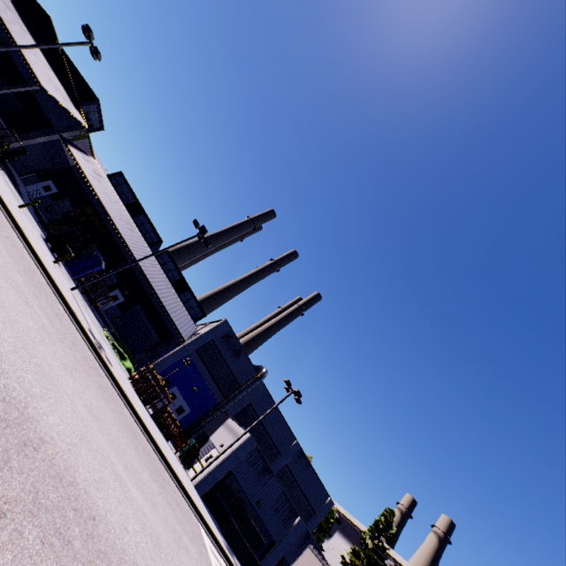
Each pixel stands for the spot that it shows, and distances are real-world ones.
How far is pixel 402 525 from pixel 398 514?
1.72 meters

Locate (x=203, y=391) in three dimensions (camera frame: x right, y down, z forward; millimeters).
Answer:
(-8037, 11000, 28734)

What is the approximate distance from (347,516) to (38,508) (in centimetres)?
6252

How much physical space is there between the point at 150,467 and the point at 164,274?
95.2 ft

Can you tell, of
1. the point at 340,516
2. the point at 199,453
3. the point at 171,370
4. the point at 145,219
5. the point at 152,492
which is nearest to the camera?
the point at 152,492

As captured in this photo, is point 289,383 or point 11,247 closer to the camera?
point 11,247

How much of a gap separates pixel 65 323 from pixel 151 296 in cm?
2290

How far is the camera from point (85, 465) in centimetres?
625

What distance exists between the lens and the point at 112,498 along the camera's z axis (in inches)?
260

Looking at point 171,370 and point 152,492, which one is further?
point 171,370

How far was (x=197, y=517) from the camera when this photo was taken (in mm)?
15375

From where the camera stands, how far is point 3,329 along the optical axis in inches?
249

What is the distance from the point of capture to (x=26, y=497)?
392 cm

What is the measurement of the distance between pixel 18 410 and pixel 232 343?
26.2 metres

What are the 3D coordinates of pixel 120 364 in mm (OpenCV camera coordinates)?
(-12804, 6454, 22328)

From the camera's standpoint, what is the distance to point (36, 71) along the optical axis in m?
23.4

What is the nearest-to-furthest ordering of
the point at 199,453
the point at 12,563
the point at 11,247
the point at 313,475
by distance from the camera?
the point at 12,563
the point at 11,247
the point at 199,453
the point at 313,475

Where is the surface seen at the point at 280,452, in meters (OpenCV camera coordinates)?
(-0.24, 18.67, 31.20)

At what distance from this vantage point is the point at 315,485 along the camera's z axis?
32.3m

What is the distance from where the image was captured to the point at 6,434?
431cm

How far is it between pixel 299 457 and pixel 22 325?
32.0 metres

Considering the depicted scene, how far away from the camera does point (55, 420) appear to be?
6141 mm

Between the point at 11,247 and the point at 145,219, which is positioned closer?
the point at 11,247
